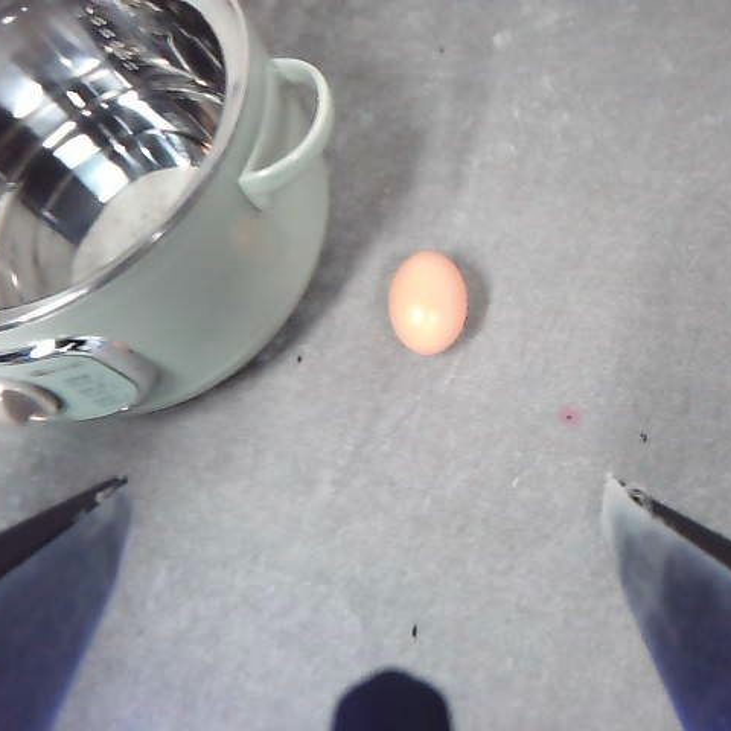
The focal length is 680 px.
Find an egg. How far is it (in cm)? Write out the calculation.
Location: (428, 302)
Opposite edges: (427, 252), (427, 354)
Span in the image = 354 - 252 = 102 px
Actual span: about 5.5 cm
Depth = focal length * actual span / span in the image = 680 * 5.5 / 102 = 36.7 cm
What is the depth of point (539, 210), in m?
0.401
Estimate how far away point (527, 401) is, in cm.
36.2
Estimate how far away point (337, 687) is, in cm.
33.3
